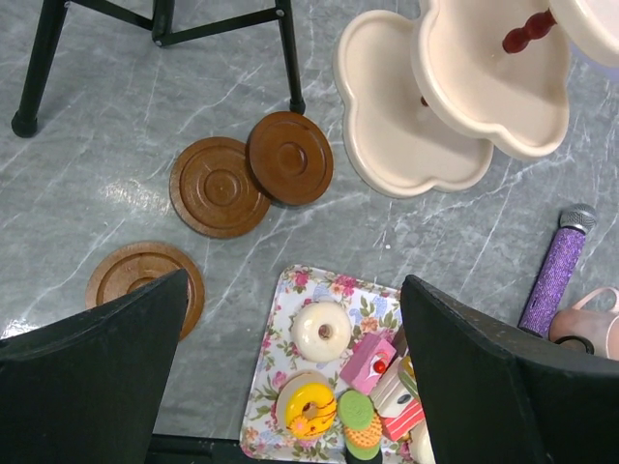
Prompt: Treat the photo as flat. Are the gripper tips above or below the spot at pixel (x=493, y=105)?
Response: Below.

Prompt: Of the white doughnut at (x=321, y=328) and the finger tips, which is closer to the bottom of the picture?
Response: The white doughnut at (x=321, y=328).

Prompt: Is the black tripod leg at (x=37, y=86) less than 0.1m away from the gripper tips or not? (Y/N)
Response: N.

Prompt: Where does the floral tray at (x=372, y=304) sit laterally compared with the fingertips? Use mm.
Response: 86mm right.

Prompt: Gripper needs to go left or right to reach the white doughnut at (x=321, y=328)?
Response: Right.

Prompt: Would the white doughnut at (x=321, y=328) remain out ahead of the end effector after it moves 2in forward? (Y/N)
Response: Y.

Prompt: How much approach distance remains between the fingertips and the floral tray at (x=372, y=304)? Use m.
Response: Approx. 0.158m.

